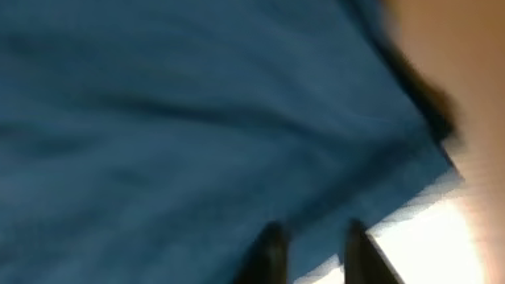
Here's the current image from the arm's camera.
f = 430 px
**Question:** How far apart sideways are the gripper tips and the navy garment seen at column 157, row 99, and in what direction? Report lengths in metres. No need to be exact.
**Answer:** left 0.09

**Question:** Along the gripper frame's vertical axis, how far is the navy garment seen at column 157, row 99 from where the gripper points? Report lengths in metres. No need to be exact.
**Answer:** down 0.04

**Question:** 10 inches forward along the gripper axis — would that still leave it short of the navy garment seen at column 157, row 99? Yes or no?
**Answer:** No.

